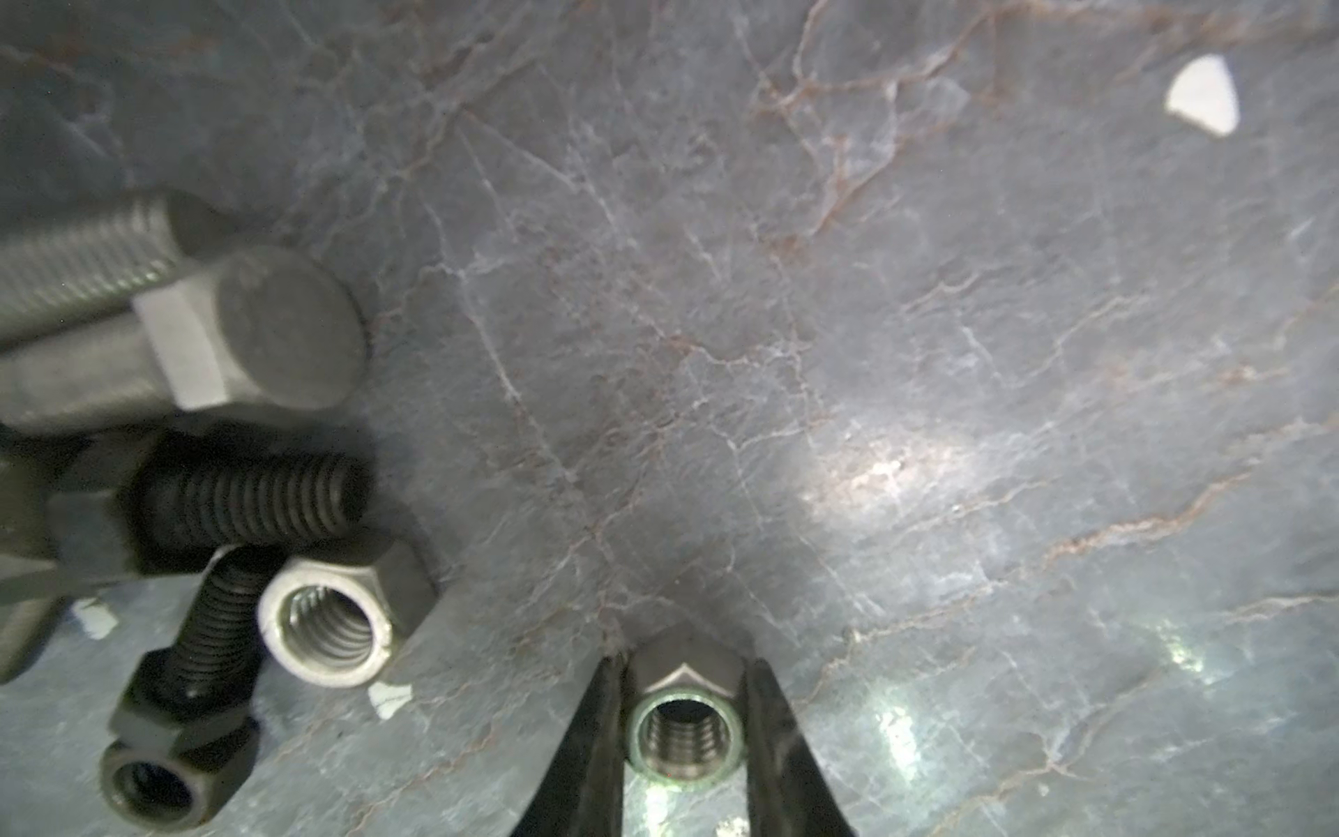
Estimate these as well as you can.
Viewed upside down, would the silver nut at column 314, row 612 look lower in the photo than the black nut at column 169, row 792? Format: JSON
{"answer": "yes"}

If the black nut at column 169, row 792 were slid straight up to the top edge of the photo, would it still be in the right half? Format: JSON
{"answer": "no"}

